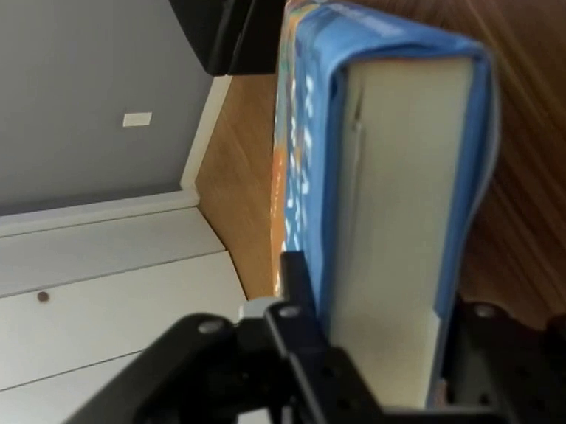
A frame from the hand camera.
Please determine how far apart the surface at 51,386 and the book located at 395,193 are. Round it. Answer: 266cm
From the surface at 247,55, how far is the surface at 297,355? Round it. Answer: 186cm
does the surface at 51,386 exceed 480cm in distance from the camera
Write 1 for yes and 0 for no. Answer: 0
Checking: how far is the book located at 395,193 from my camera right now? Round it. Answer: 12cm
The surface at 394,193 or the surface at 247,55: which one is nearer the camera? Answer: the surface at 394,193
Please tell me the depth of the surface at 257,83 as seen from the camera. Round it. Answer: 257cm
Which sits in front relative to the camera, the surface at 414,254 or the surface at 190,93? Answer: the surface at 414,254
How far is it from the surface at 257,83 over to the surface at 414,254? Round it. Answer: 253cm
